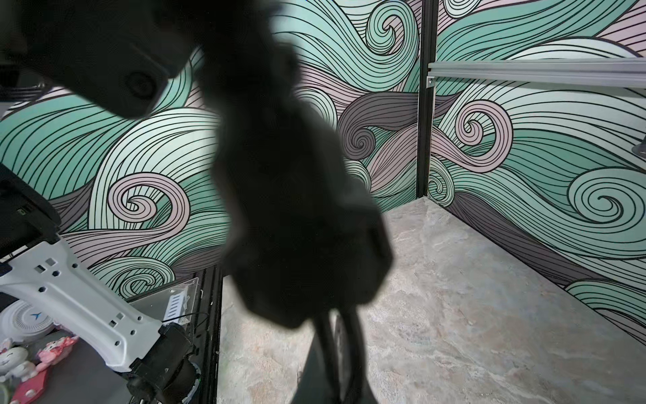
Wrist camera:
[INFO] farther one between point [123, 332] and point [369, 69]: Point [369, 69].
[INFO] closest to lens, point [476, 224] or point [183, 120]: Point [183, 120].
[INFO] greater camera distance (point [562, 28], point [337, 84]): Point [337, 84].
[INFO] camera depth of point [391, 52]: 0.62 m.
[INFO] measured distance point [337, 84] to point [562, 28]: 0.44 m.
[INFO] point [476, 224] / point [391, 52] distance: 0.52 m.
